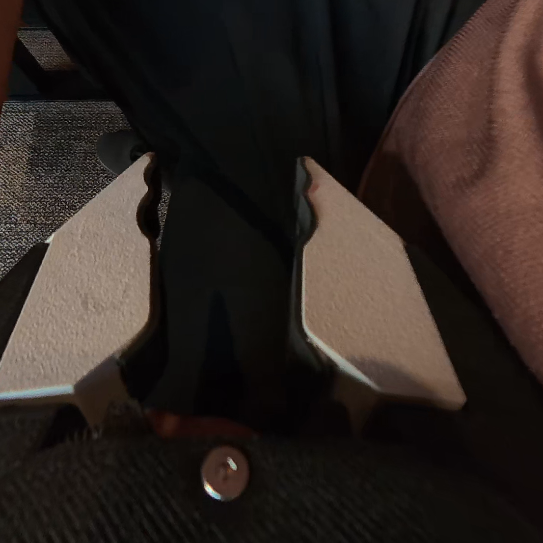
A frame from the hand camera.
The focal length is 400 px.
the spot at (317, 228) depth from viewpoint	98mm
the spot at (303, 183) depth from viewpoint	121mm
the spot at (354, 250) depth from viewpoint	93mm
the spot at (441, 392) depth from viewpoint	71mm
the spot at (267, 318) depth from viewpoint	180mm
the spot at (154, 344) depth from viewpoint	74mm
